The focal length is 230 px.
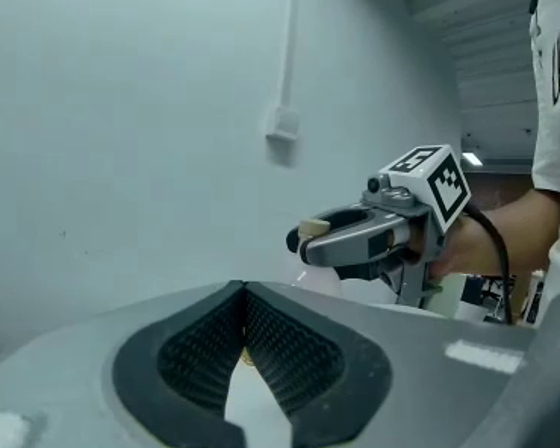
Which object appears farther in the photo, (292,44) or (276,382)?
(292,44)

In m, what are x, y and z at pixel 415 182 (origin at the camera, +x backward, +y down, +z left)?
(-0.213, -0.036, -0.134)

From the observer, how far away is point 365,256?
212 mm

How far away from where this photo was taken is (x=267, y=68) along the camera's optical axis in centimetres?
58.8

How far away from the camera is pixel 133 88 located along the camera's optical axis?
0.402 metres

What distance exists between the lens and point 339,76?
764 millimetres

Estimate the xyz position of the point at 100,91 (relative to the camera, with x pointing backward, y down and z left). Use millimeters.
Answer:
(-360, -290, 406)

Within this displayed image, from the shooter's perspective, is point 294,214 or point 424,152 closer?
point 424,152

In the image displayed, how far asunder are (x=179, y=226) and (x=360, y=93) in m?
0.873

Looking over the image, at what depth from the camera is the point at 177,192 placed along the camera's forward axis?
1.726 ft

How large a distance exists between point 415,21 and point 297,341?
6.576 ft

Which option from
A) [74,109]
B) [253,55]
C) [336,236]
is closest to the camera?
[336,236]

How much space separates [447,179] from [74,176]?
2.121 feet

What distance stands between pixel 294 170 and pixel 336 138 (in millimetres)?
234

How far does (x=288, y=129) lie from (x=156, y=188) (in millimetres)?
399

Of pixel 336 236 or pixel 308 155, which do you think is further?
pixel 308 155

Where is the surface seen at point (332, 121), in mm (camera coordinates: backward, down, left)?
(-778, -363, -200)

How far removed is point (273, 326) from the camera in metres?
0.088

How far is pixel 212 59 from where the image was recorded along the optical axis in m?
0.490

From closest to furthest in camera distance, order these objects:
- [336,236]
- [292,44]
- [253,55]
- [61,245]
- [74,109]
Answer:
[336,236] < [74,109] < [61,245] < [253,55] < [292,44]

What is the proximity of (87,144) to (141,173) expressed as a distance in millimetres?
146

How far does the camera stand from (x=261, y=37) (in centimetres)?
55.1

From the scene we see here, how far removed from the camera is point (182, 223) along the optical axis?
1.804 feet
